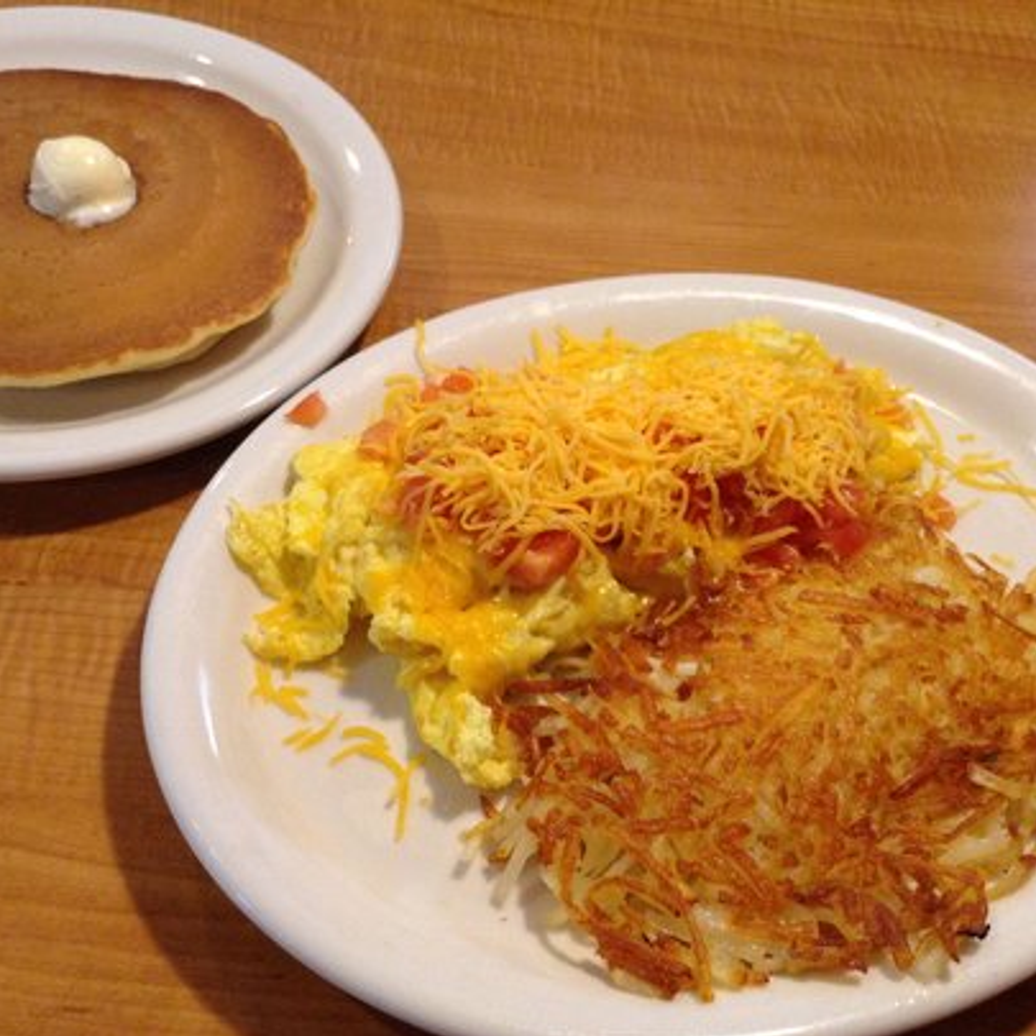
So how far is the pancake @ x=52, y=274 from the pat of butter @ x=80, y=182, in centimetres? No need to be exact.
Answer:
About 3 centimeters apart.
Kindly provide the distance between the shredded cheddar cheese @ x=645, y=438 and the egg and cheese mixture @ x=566, y=510. I need it in centimetres. No need to be exact.
Answer:
My estimate is 3 centimeters.
From this vantage point, how far off is the pancake @ x=52, y=274, in centimetres? No need to be exact.
Answer:
I'd estimate 55 centimeters.
